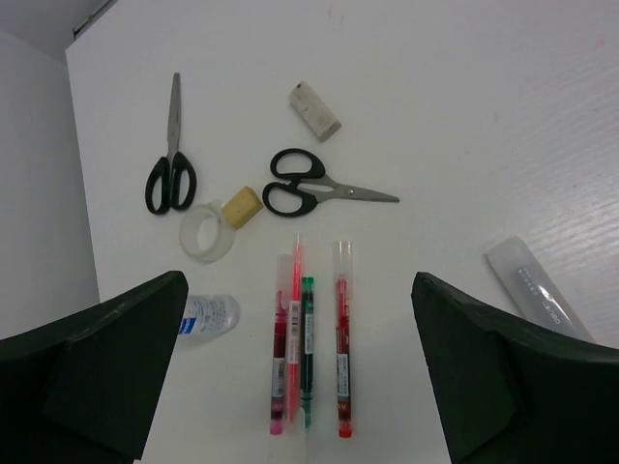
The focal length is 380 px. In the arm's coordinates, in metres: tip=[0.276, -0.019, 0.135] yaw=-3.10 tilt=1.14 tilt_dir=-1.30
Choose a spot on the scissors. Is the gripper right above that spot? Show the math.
Scissors: pixel (316, 176)
Spot straight below the gripper: (391, 294)
Gap right in the picture ≈ -0.055 m
Gap up in the picture ≈ 0.096 m
Picture right, in the arm's axes = (cos(yaw), sin(yaw)) = (cos(-3.10), sin(-3.10)) = (-0.999, -0.042)
Picture up, in the arm's axes = (-sin(yaw), cos(yaw)) = (0.042, -0.999)
Move = gap right · picture right + gap up · picture up = -0.055 · (-0.999, -0.042) + 0.096 · (0.042, -0.999) = (0.059, -0.094) m
New position = tip + move = (0.276, -0.019) + (0.059, -0.094) = (0.335, -0.113) m
Length of the move = √(0.059² + (-0.094)²) = 0.111 m
Lined up (within 0.02 m)? 0.111 ≥ 0.02, so no
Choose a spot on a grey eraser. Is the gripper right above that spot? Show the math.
Grey eraser: pixel (304, 99)
Spot straight below the gripper: (391, 294)
Gap right in the picture ≈ -0.062 m
Gap up in the picture ≈ 0.164 m
Picture right, in the arm's axes = (cos(yaw), sin(yaw)) = (cos(-3.10), sin(-3.10)) = (-0.999, -0.042)
Picture up, in the arm's axes = (-sin(yaw), cos(yaw)) = (0.042, -0.999)
Move = gap right · picture right + gap up · picture up = -0.062 · (-0.999, -0.042) + 0.164 · (0.042, -0.999) = (0.069, -0.161) m
New position = tip + move = (0.276, -0.019) + (0.069, -0.161) = (0.345, -0.180) m
Length of the move = √(0.069² + (-0.161)²) = 0.175 m
Lined up (within 0.02 m)? 0.175 ≥ 0.02, so no
